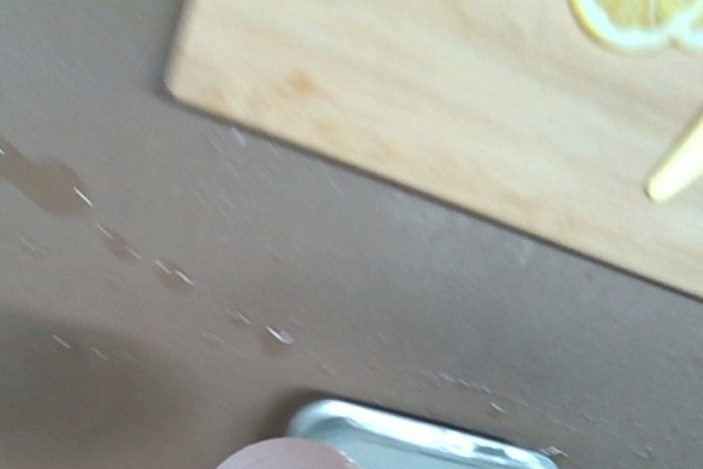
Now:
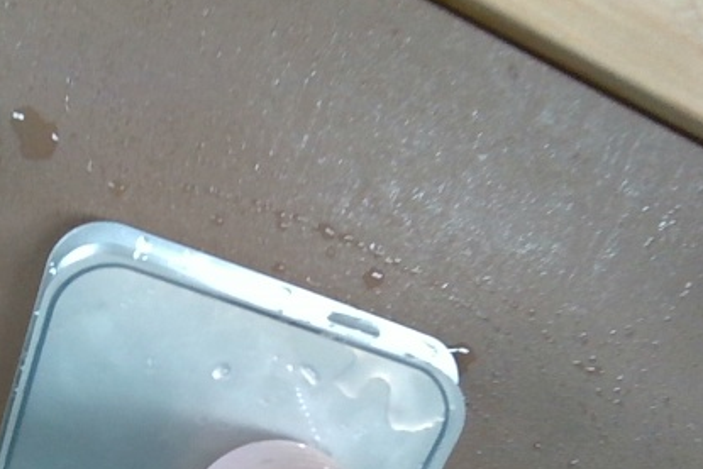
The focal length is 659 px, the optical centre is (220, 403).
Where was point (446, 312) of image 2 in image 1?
[545, 428]
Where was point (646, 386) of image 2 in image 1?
[687, 465]
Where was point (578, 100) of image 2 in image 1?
[634, 288]
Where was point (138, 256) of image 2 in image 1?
[356, 426]
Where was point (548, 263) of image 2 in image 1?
[615, 391]
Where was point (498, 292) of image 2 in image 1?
[581, 412]
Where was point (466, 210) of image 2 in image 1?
[559, 363]
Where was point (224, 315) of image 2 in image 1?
[415, 461]
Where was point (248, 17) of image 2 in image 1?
[415, 259]
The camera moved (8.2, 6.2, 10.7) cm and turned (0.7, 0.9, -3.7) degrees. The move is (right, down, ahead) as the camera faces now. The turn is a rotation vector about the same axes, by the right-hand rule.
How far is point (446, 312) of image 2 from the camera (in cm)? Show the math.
Match in image 1: (545, 428)
Lens distortion: small
Without the rotation = (545, 428) rotated by (-0.7, -0.9, 3.7) degrees = (530, 456)
Shift in y = 456 − 312 = 144 px
Pixels from centre = 456 − 403 = 53 px
Depth = (focal length × move down − pixels from centre × move ahead) / shift = (659 × 6.2 − 53 × 10.7) / 144 = (4085.8 − 567.1) / 144 = 3518.7 / 144 = 24.4 cm
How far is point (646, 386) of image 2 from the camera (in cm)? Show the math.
Match in image 1: (687, 465)
Lens distortion: small
Without the rotation = (687, 465) rotated by (-0.7, -0.9, 3.7) degrees = (667, 502)
Shift in y = 502 − 386 = 116 px
Pixels from centre = 502 − 403 = 99 px
Depth = (focal length × move down − pixels from centre × move ahead) / shift = (659 × 6.2 − 99 × 10.7) / 116 = (4085.8 − 1059.3) / 116 = 3026.5 / 116 = 26.1 cm
